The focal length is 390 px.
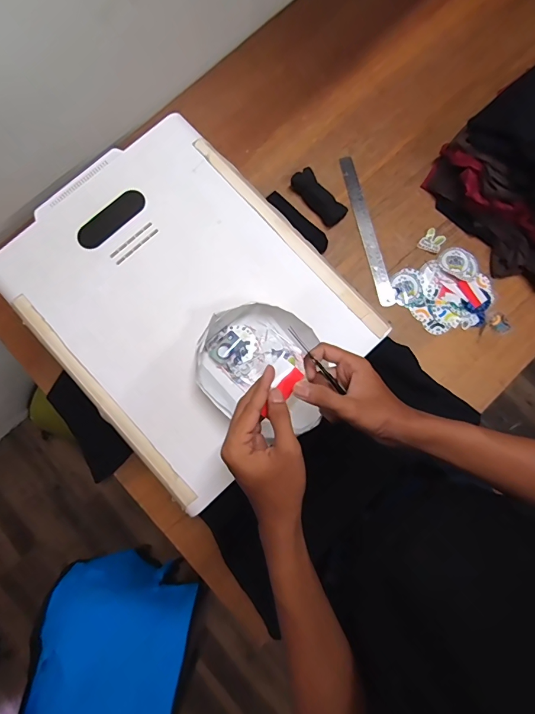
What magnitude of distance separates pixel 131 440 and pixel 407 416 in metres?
0.381

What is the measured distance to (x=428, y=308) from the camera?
756 millimetres

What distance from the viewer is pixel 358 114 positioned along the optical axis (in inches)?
32.51

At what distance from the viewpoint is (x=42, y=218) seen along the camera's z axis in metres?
0.621

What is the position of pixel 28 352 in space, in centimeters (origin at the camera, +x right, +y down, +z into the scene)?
(-46.0, -0.9, 76.0)

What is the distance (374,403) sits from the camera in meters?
0.408

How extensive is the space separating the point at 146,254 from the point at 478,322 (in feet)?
2.013

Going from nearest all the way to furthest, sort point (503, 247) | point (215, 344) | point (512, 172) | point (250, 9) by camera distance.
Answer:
point (215, 344), point (512, 172), point (503, 247), point (250, 9)

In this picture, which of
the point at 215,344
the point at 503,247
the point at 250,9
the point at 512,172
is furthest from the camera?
the point at 250,9

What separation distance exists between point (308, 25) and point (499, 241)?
62.4 cm

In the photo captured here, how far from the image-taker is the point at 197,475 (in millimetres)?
555

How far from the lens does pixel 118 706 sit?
2.815 feet

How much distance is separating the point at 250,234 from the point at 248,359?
19.3cm

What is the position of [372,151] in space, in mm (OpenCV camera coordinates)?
(219, -427, 822)

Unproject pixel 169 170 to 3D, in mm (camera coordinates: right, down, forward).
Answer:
(-155, -296, 624)

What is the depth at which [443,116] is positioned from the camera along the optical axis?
0.842 meters

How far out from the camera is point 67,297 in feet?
1.964

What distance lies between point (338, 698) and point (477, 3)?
126.4 centimetres

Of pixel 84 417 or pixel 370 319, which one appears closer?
pixel 370 319

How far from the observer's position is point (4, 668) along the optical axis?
54.58 inches

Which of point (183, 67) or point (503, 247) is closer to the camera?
point (503, 247)

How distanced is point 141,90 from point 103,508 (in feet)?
4.345

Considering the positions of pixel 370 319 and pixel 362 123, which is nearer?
pixel 370 319
